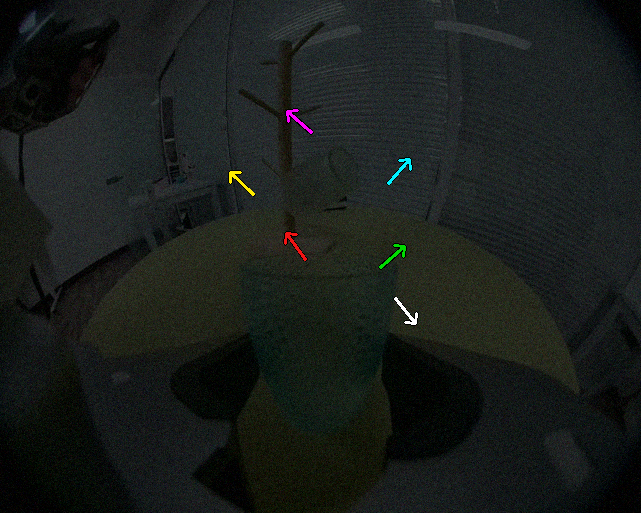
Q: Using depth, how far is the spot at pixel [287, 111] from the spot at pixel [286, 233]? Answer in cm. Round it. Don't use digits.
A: Twenty centimetres.
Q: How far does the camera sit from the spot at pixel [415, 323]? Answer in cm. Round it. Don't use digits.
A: Sixteen centimetres.
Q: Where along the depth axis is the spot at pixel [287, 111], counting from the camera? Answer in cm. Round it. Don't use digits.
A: Nineteen centimetres.
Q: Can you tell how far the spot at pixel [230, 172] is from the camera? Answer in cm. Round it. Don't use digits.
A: Eighty-eight centimetres.
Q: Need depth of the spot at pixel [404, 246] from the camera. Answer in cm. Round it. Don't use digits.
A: Thirty-one centimetres.
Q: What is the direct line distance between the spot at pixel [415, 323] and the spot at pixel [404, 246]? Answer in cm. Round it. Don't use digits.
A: Nineteen centimetres.
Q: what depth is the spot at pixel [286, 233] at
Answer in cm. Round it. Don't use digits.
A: Thirty centimetres.
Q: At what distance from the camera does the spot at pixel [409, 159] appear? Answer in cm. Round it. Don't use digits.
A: Forty-four centimetres.
